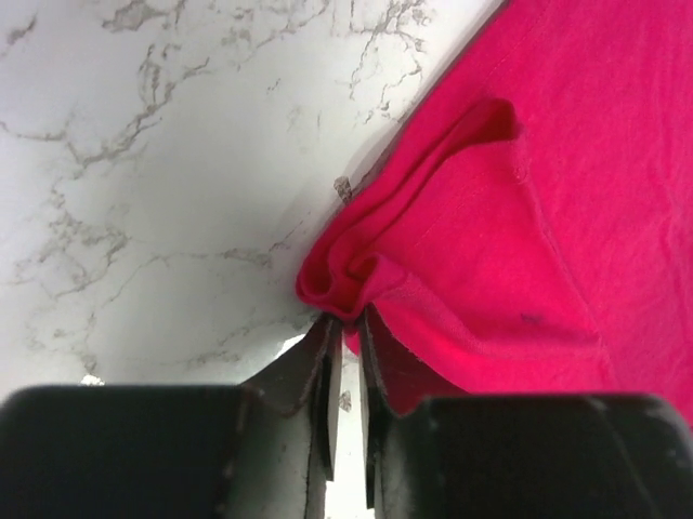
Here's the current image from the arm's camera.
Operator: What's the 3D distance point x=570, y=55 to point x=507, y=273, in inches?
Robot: 3.9
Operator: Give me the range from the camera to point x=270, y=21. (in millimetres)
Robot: 110
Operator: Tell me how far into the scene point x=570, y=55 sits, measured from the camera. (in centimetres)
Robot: 18.1
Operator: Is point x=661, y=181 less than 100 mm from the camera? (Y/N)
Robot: N.
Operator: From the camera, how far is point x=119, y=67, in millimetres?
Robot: 95
